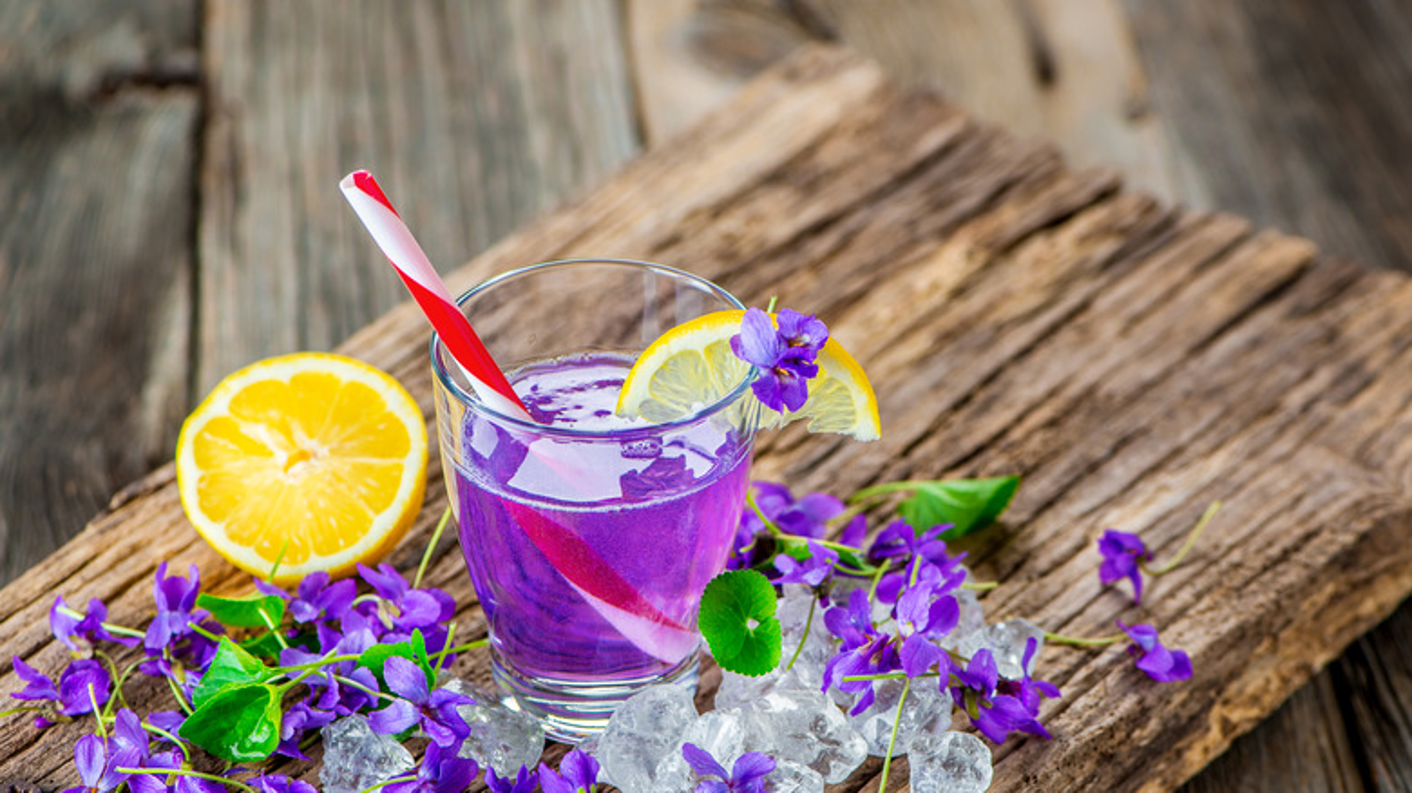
### Which thing is bigger actually, the glass base or the glass rim? Reply in plain English.
The glass rim is the bigger object.

### The ice cube at 808,734 to the glass base at 581,696, how far? Reply in plain English.
My estimate is 6.0 cm.

### Not the length, the width: how wide is the red and white striped straw? Reply in plain English.
Around 0.8 cm across.

### What is the depth value of the red and white striped straw? Reply in plain English.
It's 49.8 cm away.

### Could you tell me the width of the drinking glass? Reply in plain English.
7.4 cm, roughly.

### The yellow citrus slice at 719,372, length end to end? Reply in plain English.
About 5.9 cm.

